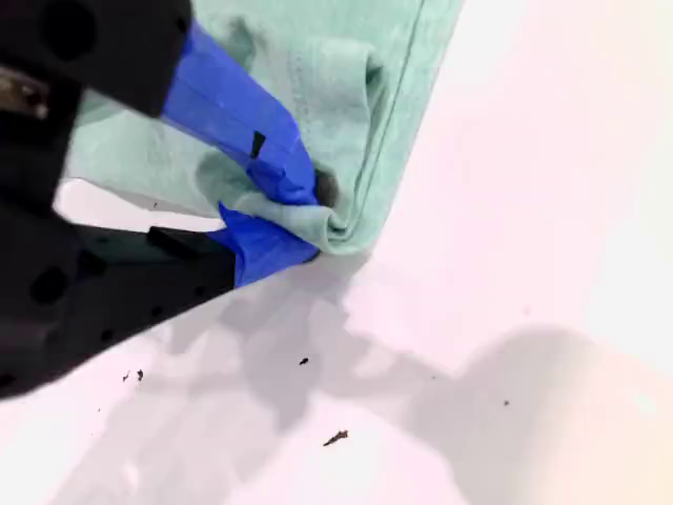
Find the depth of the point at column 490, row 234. 0.105 m
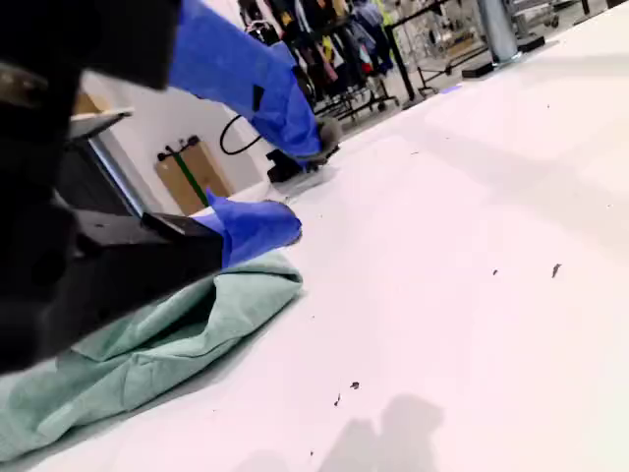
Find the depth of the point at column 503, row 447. 0.078 m
